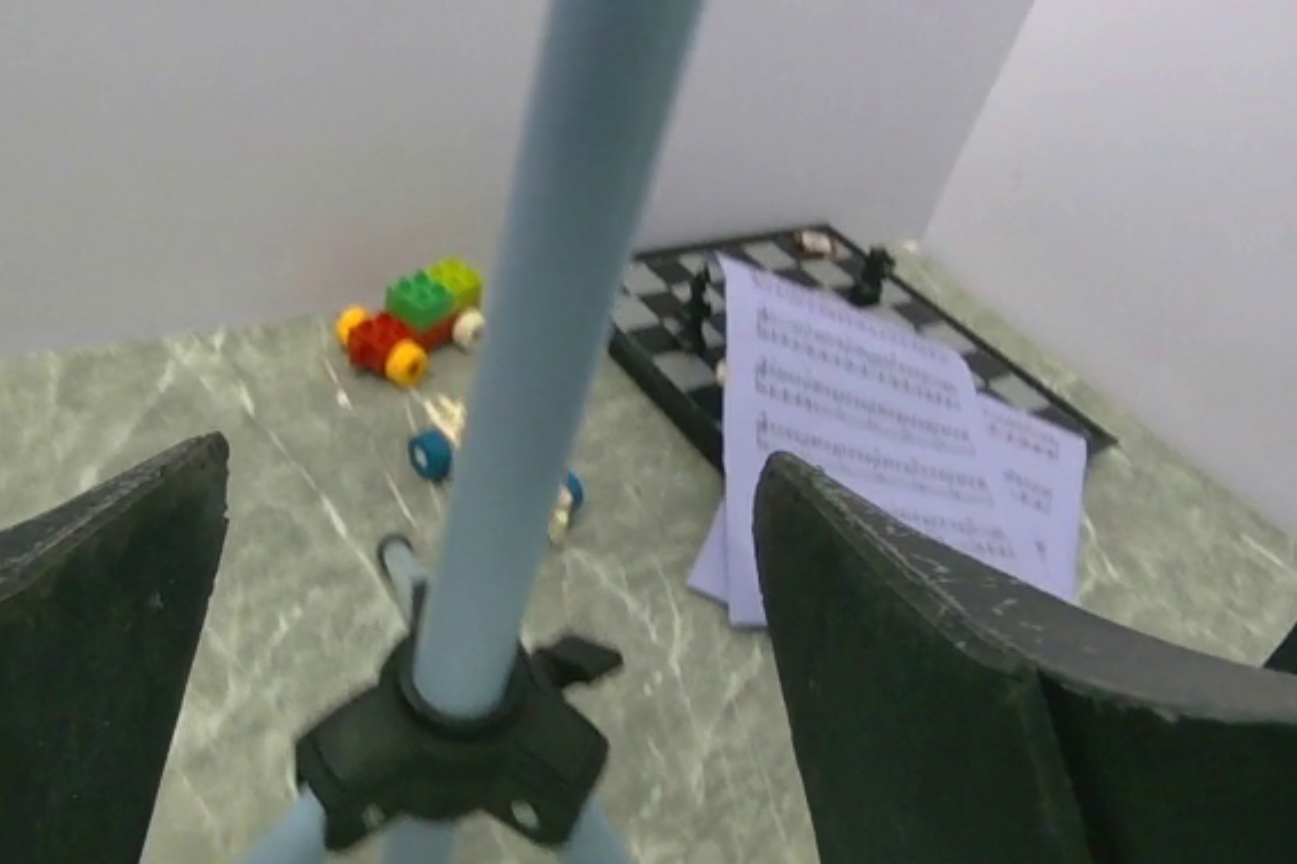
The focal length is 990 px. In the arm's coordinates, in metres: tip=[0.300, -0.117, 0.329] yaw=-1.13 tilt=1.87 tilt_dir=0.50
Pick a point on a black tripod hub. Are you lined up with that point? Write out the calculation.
Black tripod hub: at (392, 762)
Where the gripper would land, going straight down: (424, 772)
Offset right in the picture ~ -0.006 m
Offset up in the picture ~ 0.001 m
Picture right, in the arm's axes = (cos(yaw), sin(yaw)) = (cos(-1.13), sin(-1.13)) = (0.427, -0.904)
Picture up, in the arm's axes = (-sin(yaw), cos(yaw)) = (0.904, 0.427)
Move = offset right * picture right + offset up * picture up = -0.006 * (0.427, -0.904) + 0.001 * (0.904, 0.427) = (-0.002, 0.006) m
Goal = tip + move = (0.300, -0.117) + (-0.002, 0.006) = (0.298, -0.111) m
Distance to move = sqrt((-0.002)**2 + 0.006**2) = 0.006 m
Lined up (within 0.02 m)? 0.006 < 0.02, so yes
